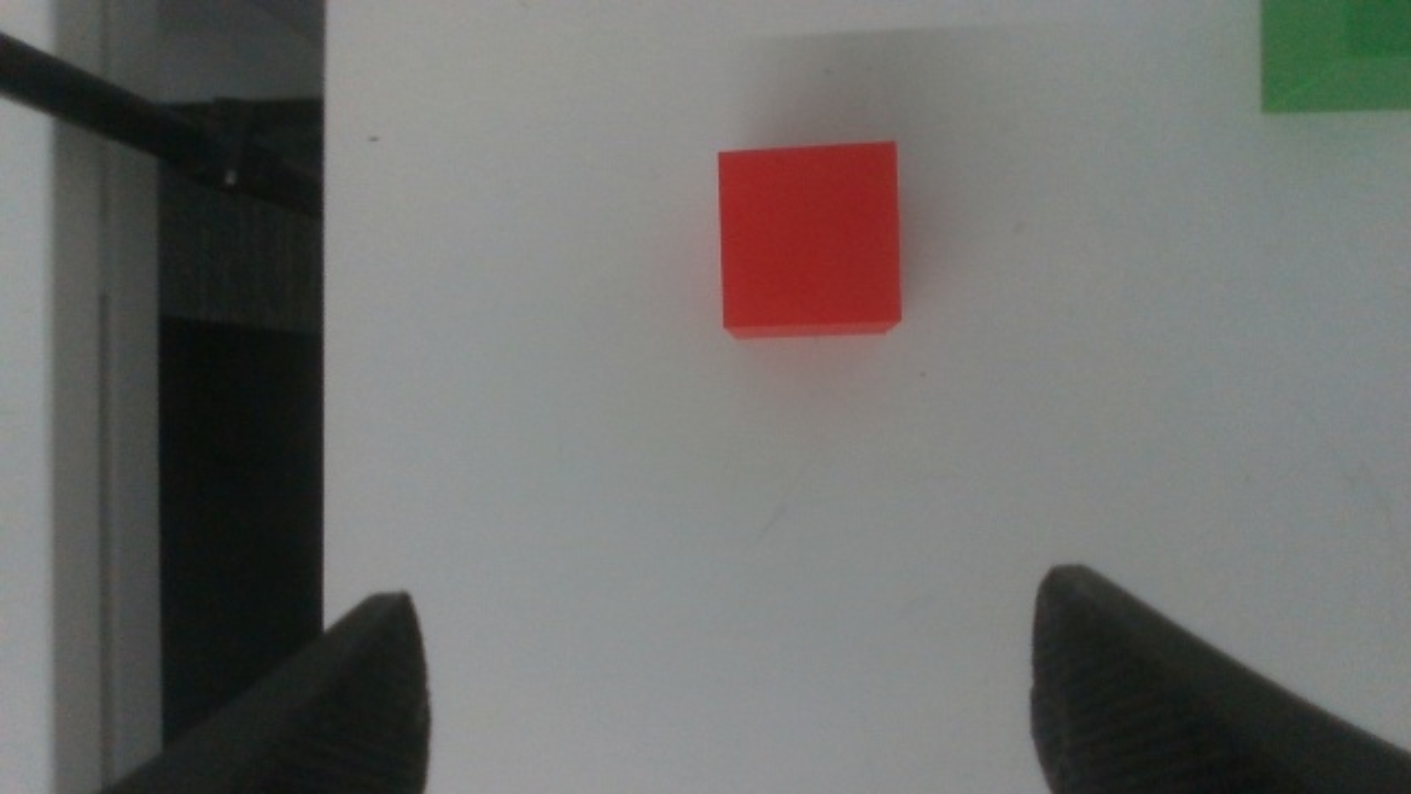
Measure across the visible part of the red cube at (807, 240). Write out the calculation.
Actual size ≈ 4.9 cm
Edge pixels: (719, 243), (900, 237)
Size in the image = √((900 − 719)² + (243 − 237)²) = 181 px
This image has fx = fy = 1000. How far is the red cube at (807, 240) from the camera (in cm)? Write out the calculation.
Distance from the camera = focal length × actual size ÷ size in the image = 1000 × 4.9 ÷ 181 = 27.1 cm
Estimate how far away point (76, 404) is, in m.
0.355
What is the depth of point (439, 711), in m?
0.339
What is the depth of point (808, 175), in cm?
27.1
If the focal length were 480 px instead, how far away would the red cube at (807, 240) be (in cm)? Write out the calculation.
Distance from the camera = focal length × actual size ÷ size in the image = 480 × 4.9 ÷ 181 = 13.0 cm
